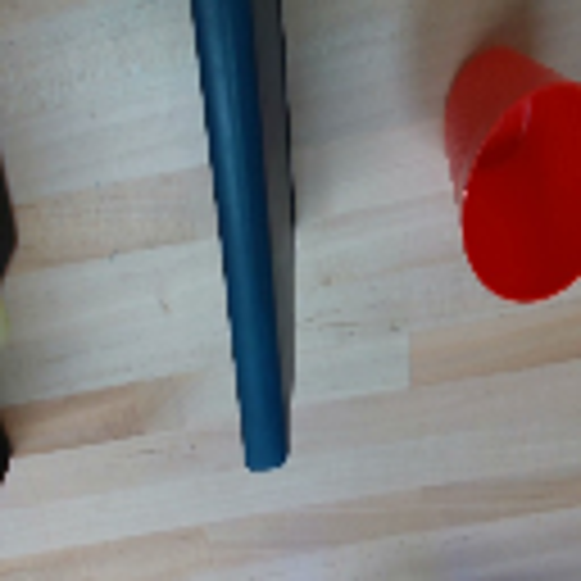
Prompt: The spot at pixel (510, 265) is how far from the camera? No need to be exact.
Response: Roughly 11 inches

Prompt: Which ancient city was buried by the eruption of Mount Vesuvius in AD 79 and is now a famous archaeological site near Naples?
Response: Pompeii

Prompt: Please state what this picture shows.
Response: The picture shows a red cup and a long, dark blue object on a pale wooden surface, with some dark shapes partly visible at the left edge.

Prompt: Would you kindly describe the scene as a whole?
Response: A long, narrow, dark blue object extends down from the top edge near the middle of the view, and a red cup with its opening visible lies at the right, cut off by the edge. Both are on pale wood with a plank pattern, and dark shapes are partly visible at the left edge.

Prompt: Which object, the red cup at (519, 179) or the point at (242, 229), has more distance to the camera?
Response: The red cup

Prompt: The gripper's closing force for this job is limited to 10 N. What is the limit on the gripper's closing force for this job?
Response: The gripper's closing force is limited to 10 N.

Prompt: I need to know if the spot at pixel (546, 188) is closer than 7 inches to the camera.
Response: No

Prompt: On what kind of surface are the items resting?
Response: The items are resting on a light-coloured wooden surface.

